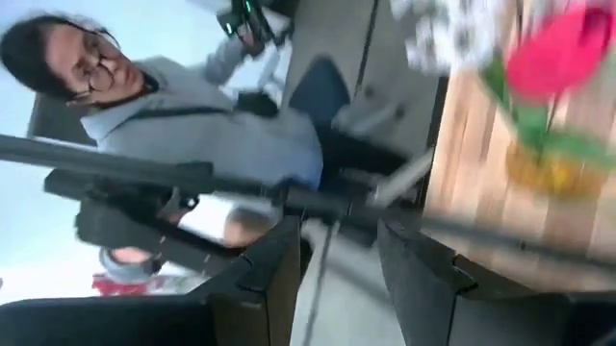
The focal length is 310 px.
Turning the picture 90 degrees anticlockwise into portrait, which half would hold the red tulip at column 554, row 61, the bottom or top?
top

Which way, right or left, should the yellow vase at column 554, row 176 be pushed, as seen from the camera, to bring it to the middle of the picture?
left

Would turning the camera right swing it toward or away from the red tulip at column 554, row 61?
toward

